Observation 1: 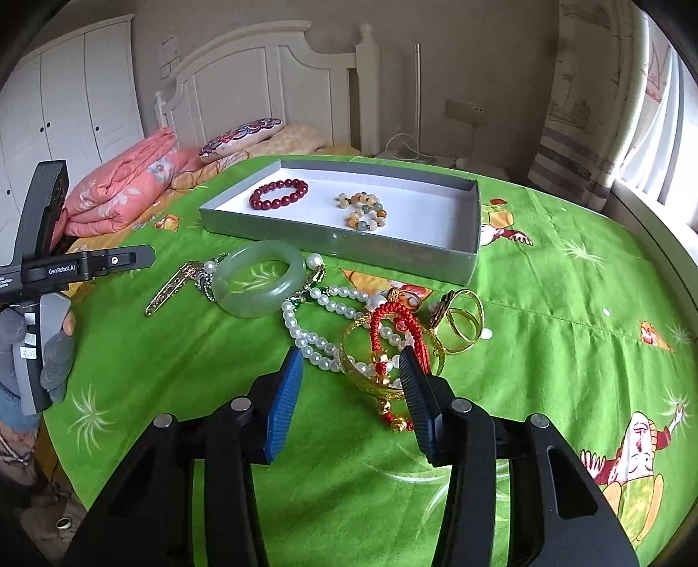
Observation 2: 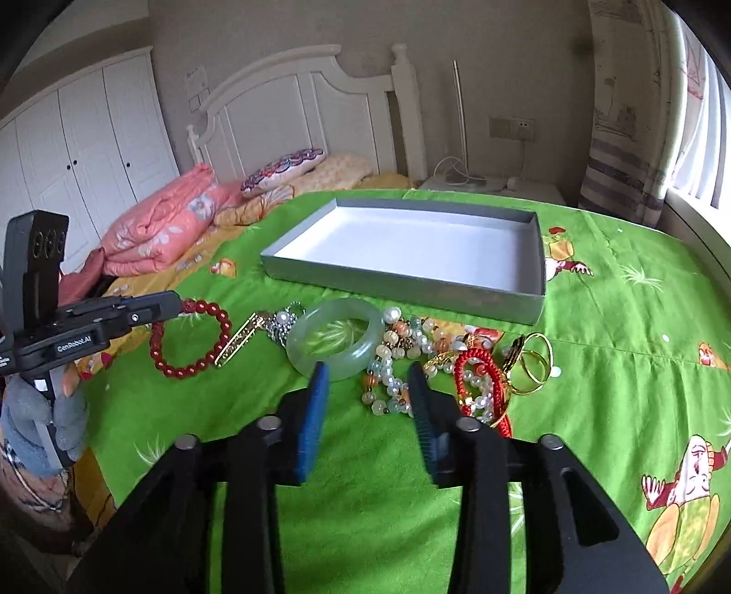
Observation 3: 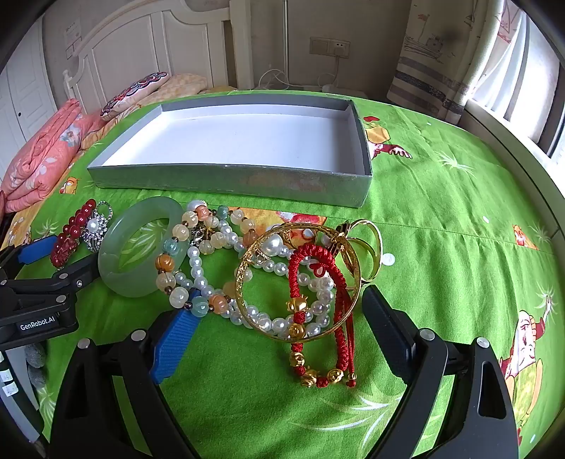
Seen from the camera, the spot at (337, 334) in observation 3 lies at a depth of 0.099m.
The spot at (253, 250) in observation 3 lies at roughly 0.119m from the camera.
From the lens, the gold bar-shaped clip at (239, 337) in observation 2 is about 0.243m away.
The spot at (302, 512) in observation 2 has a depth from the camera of 0.124m.
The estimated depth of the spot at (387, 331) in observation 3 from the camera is 0.078m.
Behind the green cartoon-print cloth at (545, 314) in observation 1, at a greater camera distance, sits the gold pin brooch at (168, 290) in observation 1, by 0.039m.
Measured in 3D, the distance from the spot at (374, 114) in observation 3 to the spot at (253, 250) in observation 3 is 0.297m.
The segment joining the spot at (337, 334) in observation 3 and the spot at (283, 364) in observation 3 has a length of 0.031m.
